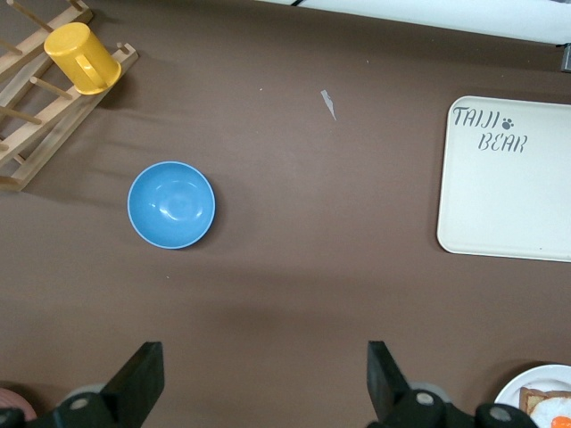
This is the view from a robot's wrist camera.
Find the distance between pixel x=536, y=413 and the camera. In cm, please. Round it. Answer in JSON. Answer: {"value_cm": 57}
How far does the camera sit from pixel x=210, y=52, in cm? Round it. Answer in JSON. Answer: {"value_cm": 57}
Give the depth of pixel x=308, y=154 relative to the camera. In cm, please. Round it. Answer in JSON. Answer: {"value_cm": 58}
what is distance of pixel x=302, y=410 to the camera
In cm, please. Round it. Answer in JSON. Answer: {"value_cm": 59}
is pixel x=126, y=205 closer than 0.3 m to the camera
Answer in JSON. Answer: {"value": false}
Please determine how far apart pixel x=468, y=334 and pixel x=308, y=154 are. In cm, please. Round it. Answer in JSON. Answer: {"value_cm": 42}
